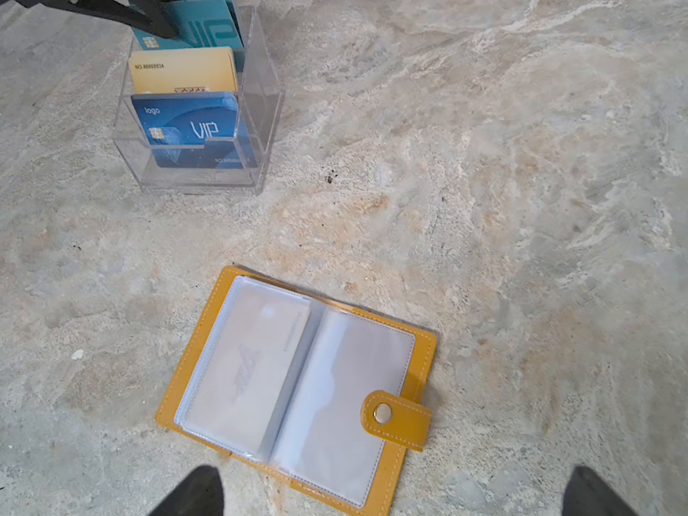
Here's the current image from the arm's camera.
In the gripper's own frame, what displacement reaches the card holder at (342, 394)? 2.3 cm left, 11.4 cm down, 14.2 cm forward.
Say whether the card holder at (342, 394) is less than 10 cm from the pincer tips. No.
